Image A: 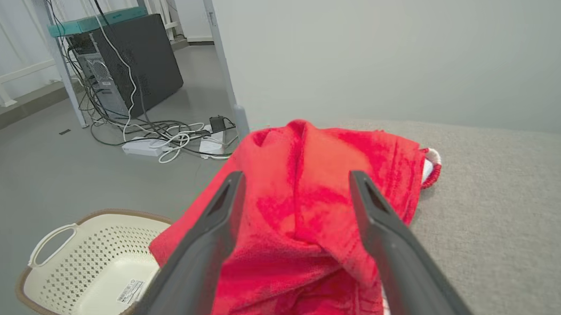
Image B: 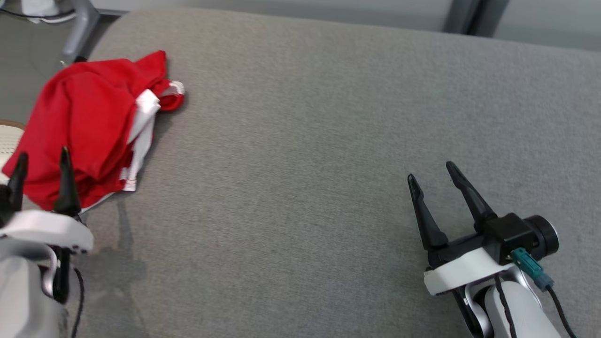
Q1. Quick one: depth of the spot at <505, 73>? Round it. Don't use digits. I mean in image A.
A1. Forty-seven centimetres

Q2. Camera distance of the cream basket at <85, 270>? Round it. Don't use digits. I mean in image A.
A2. Sixty-five centimetres

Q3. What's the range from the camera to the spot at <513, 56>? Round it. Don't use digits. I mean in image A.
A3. Forty-five centimetres

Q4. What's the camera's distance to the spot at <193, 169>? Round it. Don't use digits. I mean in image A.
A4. Ninety-eight centimetres

